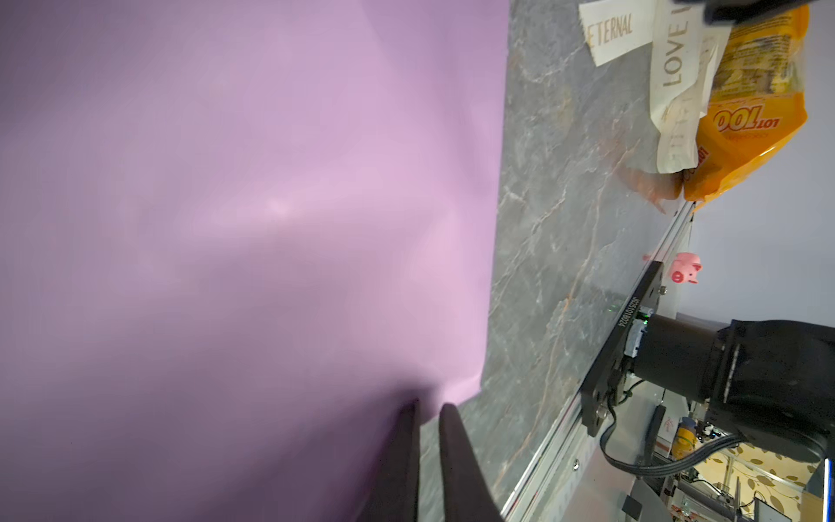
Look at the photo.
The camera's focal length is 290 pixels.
(1) From the camera's perspective, if the gripper moves sideways to knock the cream lettered ribbon seen at [614, 31] aside, is the gripper side farthest from the cream lettered ribbon seen at [614, 31] its right or left?
[A] left
[B] right
Solution: [A] left
(2) If someone wants to set a spoon beside the cream lettered ribbon seen at [614, 31] on the same side as the gripper, which side, right or left, in the camera's view should they use?
[A] right
[B] left
Solution: [B] left
